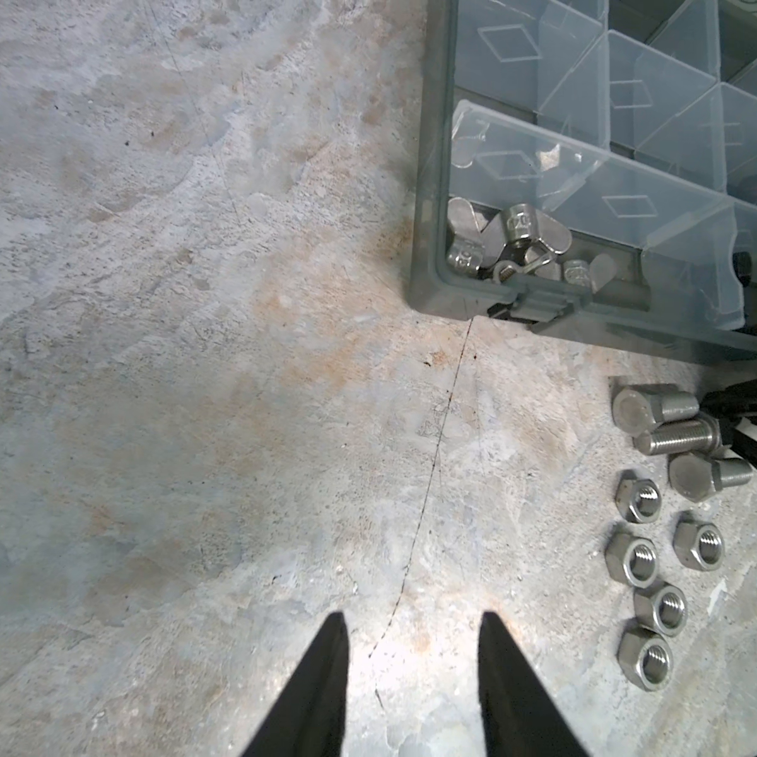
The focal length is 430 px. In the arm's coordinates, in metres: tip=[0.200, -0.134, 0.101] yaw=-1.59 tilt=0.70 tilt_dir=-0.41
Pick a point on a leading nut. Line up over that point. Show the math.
Leading nut: at (646, 660)
Where the gripper would land: (340, 551)
Gap right in the picture ≈ 0.161 m
Gap up in the picture ≈ -0.059 m
Picture right, in the arm's axes = (cos(yaw), sin(yaw)) = (cos(-1.59), sin(-1.59)) = (-0.019, -1.000)
Picture up, in the arm's axes = (-sin(yaw), cos(yaw)) = (1.000, -0.019)
Move = gap right × picture right + gap up × picture up = 0.161 × (-0.019, -1.000) + (-0.059) × (1.000, -0.019) = (-0.062, -0.160) m
Target = tip + move = (0.200, -0.134) + (-0.062, -0.160) = (0.138, -0.294) m
Distance to move = √((-0.062)² + (-0.160)²) = 0.172 m
Lined up before moving (within 0.02 m)? 0.172 ≥ 0.02, so no
